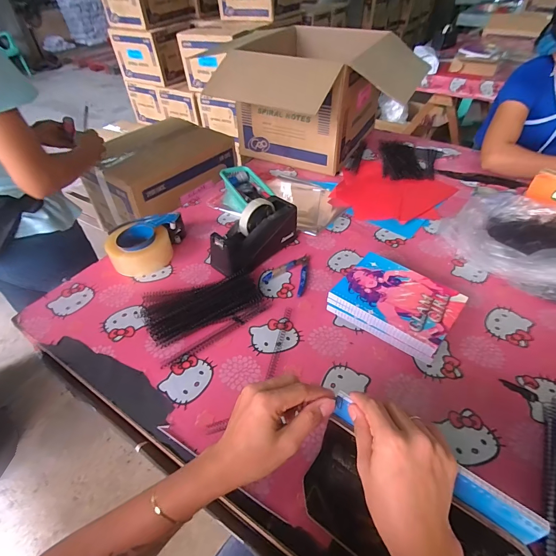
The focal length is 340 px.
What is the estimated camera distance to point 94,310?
65.4 centimetres

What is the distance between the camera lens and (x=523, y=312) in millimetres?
631

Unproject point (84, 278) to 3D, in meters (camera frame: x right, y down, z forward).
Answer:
(-0.412, 0.002, 0.715)

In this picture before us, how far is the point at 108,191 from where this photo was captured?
1.056m

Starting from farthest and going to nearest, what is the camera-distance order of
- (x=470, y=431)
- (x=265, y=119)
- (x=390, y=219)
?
(x=265, y=119), (x=390, y=219), (x=470, y=431)

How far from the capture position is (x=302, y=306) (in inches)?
25.48

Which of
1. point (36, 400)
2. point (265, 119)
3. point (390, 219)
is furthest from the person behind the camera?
point (36, 400)

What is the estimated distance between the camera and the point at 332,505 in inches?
16.37

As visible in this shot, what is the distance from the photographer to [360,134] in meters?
1.140

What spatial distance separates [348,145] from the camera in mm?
1054

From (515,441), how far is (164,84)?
2.828 metres

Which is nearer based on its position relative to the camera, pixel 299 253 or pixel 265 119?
pixel 299 253

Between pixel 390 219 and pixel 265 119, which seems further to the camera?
pixel 265 119

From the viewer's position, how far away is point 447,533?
271mm

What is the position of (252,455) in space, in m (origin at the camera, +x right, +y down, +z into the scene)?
(-0.024, 0.167, 0.317)

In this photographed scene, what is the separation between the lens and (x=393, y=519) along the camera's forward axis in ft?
0.884

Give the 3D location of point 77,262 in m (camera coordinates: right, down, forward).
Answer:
(-0.558, -0.044, 0.936)

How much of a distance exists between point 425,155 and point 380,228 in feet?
1.511

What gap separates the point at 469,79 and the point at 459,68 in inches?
3.55

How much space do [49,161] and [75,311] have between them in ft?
1.085

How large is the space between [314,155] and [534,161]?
61.5 cm

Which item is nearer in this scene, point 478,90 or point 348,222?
point 348,222

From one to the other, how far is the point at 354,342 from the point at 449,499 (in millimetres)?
314
